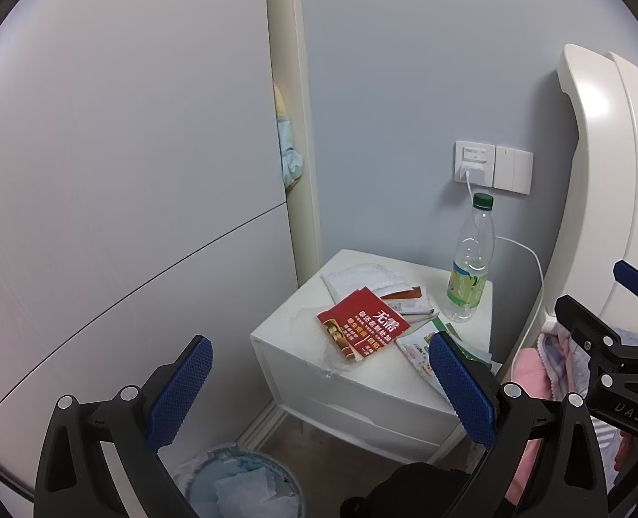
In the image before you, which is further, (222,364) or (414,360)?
(222,364)

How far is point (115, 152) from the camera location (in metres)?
0.279

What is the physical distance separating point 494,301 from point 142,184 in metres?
0.762

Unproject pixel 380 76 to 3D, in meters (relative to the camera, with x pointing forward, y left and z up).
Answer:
(0.463, -0.131, 0.390)

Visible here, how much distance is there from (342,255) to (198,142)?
407mm

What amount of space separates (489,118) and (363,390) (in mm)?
542

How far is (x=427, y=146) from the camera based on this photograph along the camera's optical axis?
491 millimetres

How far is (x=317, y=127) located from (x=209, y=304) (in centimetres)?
47.6

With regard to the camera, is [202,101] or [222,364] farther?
[222,364]

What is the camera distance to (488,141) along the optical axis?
416 mm

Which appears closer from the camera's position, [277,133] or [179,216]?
[179,216]

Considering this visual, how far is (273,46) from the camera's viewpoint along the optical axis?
49.7 cm

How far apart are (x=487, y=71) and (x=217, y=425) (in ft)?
3.218

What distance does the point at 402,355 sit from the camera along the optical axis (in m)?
0.366

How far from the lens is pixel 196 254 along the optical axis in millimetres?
453

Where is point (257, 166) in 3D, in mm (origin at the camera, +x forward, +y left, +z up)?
(550, 135, 202)

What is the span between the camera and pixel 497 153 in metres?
0.413

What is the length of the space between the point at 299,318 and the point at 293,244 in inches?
13.25

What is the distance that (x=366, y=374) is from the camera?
13.77 inches

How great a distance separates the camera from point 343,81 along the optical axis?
508mm

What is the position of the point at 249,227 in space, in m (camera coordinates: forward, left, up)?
(0.567, 0.152, 0.069)
